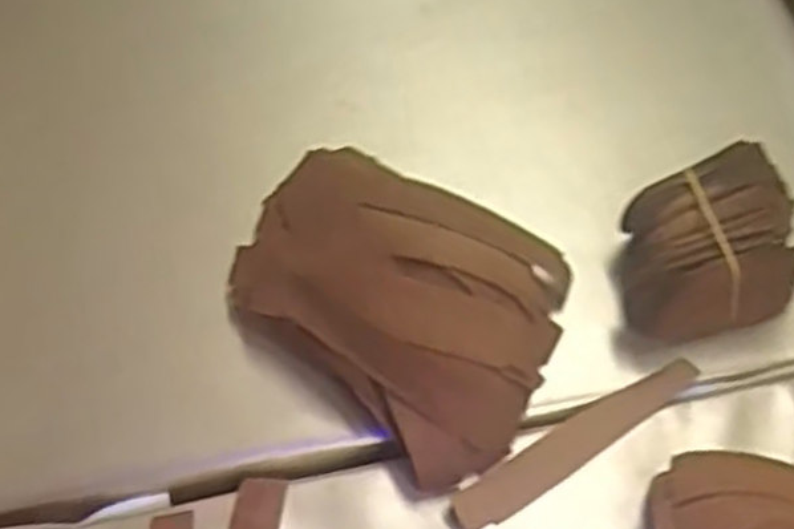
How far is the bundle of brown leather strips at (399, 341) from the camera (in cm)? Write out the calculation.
Edges: (240, 246), (529, 401)
Real size ≈ 13.7 cm
Size in the image = √((529 - 240)² + (401 - 246)²) = 328 px
Focal length ≈ 1060 px
Depth = focal length × real size / size in the image = 1060 × 13.7 / 328 = 44.3 cm
